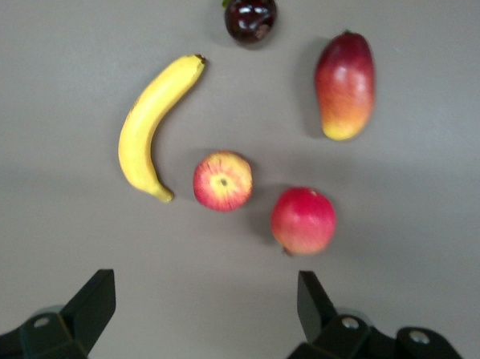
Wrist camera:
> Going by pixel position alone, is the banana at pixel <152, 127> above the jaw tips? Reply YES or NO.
YES.
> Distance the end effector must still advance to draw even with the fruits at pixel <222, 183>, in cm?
19.8cm.
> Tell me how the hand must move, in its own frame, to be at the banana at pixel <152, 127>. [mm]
Left by 80mm / up by 95mm / forward by 229mm.
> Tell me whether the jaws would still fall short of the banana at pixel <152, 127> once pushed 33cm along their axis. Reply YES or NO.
NO.
